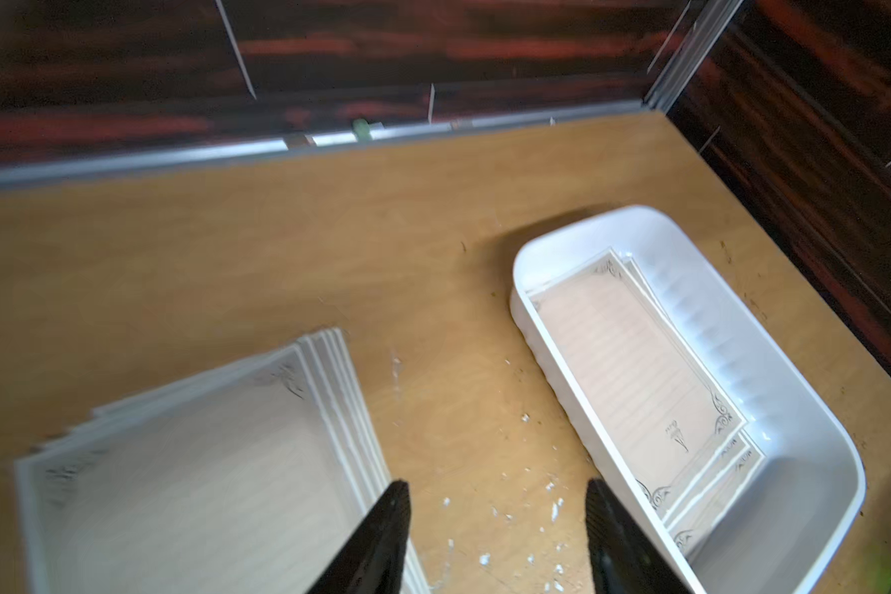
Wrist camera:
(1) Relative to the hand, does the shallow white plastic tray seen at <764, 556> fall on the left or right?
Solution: right
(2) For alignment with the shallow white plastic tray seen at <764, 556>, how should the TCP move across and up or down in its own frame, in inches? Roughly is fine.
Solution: right by 10 in, down by 9 in
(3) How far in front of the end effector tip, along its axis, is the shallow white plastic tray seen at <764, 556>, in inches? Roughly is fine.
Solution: 4 in
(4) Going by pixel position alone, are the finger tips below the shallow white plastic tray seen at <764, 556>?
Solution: no
